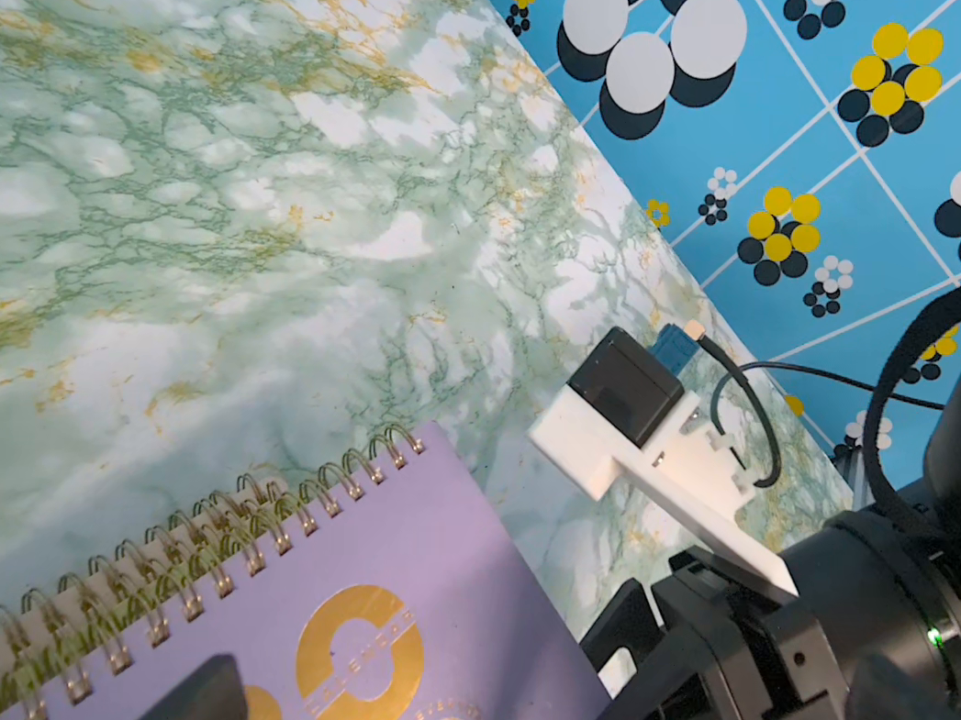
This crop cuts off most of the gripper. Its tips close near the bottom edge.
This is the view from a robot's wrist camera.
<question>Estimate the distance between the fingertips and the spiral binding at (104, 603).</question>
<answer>I'd put it at 15.5 cm.</answer>
